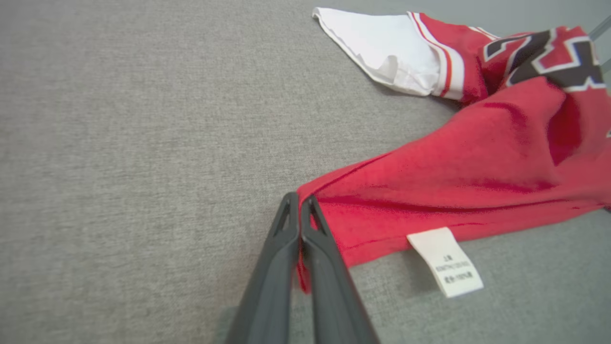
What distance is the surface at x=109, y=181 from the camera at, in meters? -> 0.105 meters.
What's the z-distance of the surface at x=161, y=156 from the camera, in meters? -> 0.116 meters.
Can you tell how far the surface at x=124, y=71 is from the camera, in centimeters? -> 13.8 centimeters.
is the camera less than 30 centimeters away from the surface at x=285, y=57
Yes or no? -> Yes.
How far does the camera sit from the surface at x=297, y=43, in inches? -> 7.4 inches.
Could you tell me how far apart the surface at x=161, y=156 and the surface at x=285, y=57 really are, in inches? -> 4.6 inches.
